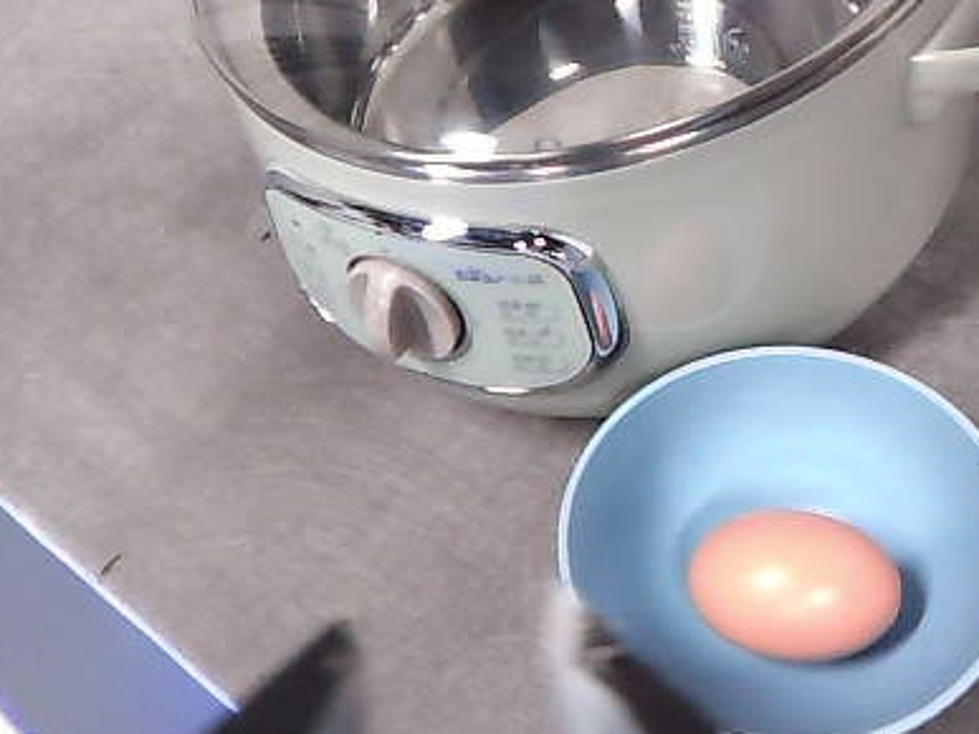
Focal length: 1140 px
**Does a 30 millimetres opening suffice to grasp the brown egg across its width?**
No

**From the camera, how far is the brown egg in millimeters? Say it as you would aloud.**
Three hundred twenty-three millimetres

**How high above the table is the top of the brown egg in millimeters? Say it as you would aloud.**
Thirty-six millimetres

